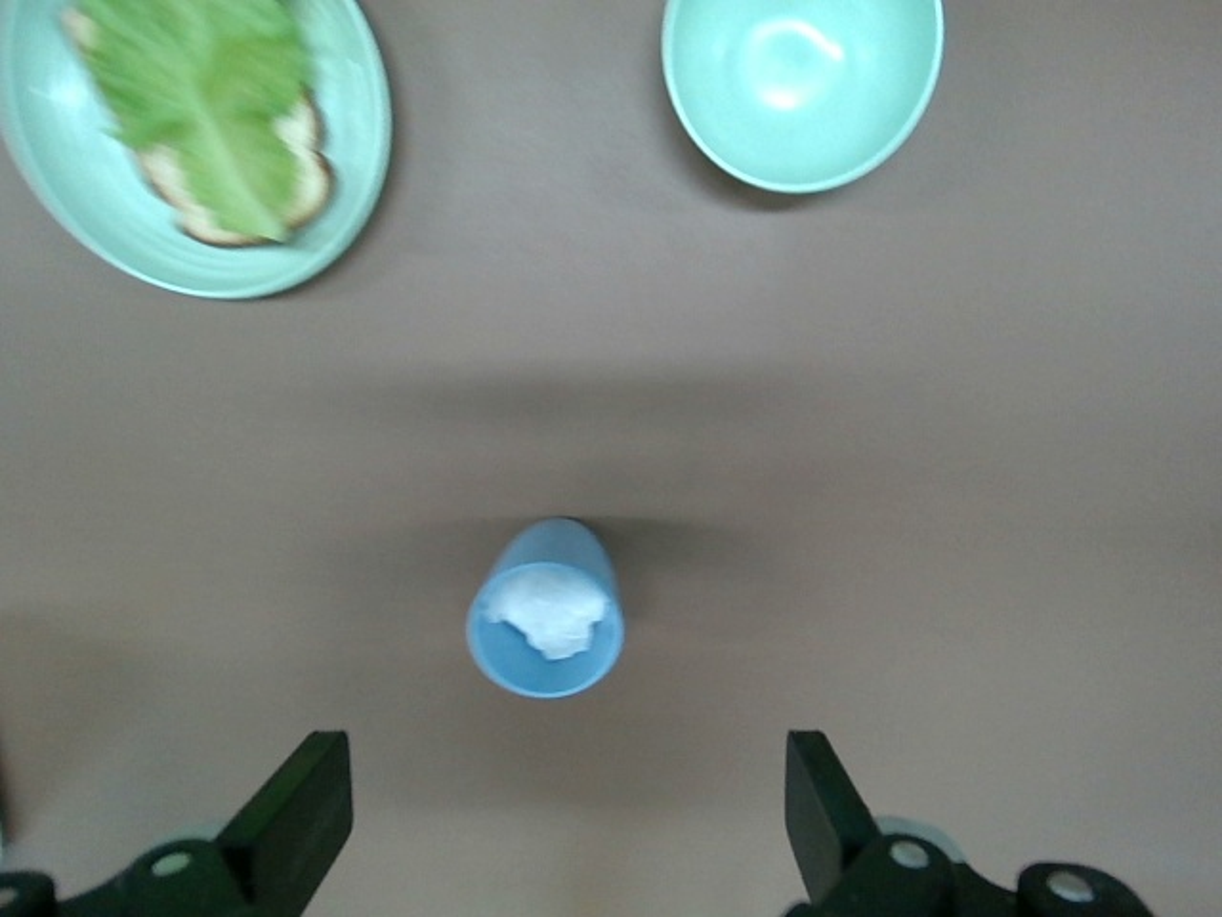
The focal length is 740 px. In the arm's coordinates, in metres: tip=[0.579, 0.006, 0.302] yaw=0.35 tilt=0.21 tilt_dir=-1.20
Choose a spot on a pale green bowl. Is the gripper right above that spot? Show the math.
Pale green bowl: pixel (795, 94)
Spot straight below the gripper: (596, 420)
Offset right in the image ≈ 0.113 m
Offset up in the image ≈ 0.180 m
Image right, in the arm's axes = (cos(yaw), sin(yaw)) = (cos(0.35), sin(0.35)) = (0.939, 0.343)
Image up, in the arm's axes = (-sin(yaw), cos(yaw)) = (-0.343, 0.939)
Move = offset right × image right + offset up × image up = 0.113 × (0.939, 0.343) + 0.180 × (-0.343, 0.939) = (0.044, 0.208) m
New position = tip + move = (0.579, 0.006) + (0.044, 0.208) = (0.623, 0.214) m
Distance to move = √(0.044² + 0.208²) = 0.213 m
Lined up (within 0.02 m)? 0.213 ≥ 0.02, so no
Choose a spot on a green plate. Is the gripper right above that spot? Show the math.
Green plate: pixel (83, 172)
Spot straight below the gripper: (596, 420)
Offset right in the image ≈ -0.277 m
Offset up in the image ≈ 0.147 m
Image right, in the arm's axes = (cos(yaw), sin(yaw)) = (cos(0.35), sin(0.35)) = (0.939, 0.343)
Image up, in the arm's axes = (-sin(yaw), cos(yaw)) = (-0.343, 0.939)
Move = offset right × image right + offset up × image up = -0.277 × (0.939, 0.343) + 0.147 × (-0.343, 0.939) = (-0.311, 0.043) m
New position = tip + move = (0.579, 0.006) + (-0.311, 0.043) = (0.268, 0.049) m
Distance to move = √((-0.311)² + 0.043²) = 0.314 m
Lined up (within 0.02 m)? 0.314 ≥ 0.02, so no
